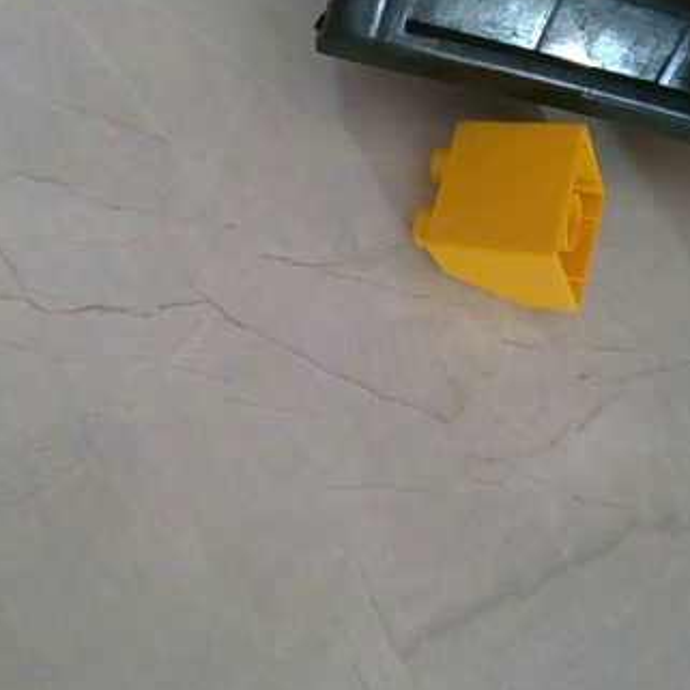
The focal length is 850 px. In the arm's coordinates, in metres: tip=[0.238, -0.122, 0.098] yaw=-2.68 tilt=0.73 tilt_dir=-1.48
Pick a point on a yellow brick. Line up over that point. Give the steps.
Yellow brick: pixel (514, 216)
Going straight down, the gripper lands at: (190, 583)
Gap right in the picture: about 0.060 m
Gap up in the picture: about 0.074 m
Picture right, in the arm's axes = (cos(yaw), sin(yaw)) = (cos(-2.68), sin(-2.68)) = (-0.895, -0.445)
Picture up, in the arm's axes = (-sin(yaw), cos(yaw)) = (0.445, -0.895)
Move = gap right * picture right + gap up * picture up = 0.060 * (-0.895, -0.445) + 0.074 * (0.445, -0.895) = (-0.021, -0.093) m
Target = tip + move = (0.238, -0.122) + (-0.021, -0.093) = (0.217, -0.215) m
Length of the move = sqrt((-0.021)^2 + (-0.093)^2) = 0.095 m
Already lined up (within 0.02 m)? 0.095 >= 0.02, so no
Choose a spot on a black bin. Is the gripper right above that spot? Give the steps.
Black bin: pixel (585, 31)
Going straight down, the gripper lands at: (190, 583)
Gap right in the picture: about 0.070 m
Gap up in the picture: about 0.110 m
Picture right, in the arm's axes = (cos(yaw), sin(yaw)) = (cos(-2.68), sin(-2.68)) = (-0.895, -0.445)
Picture up, in the arm's axes = (-sin(yaw), cos(yaw)) = (0.445, -0.895)
Move = gap right * picture right + gap up * picture up = 0.070 * (-0.895, -0.445) + 0.110 * (0.445, -0.895) = (-0.014, -0.130) m
Target = tip + move = (0.238, -0.122) + (-0.014, -0.130) = (0.224, -0.252) m
Length of the move = sqrt((-0.014)^2 + (-0.130)^2) = 0.131 m
Lined up (within 0.02 m)? 0.131 >= 0.02, so no
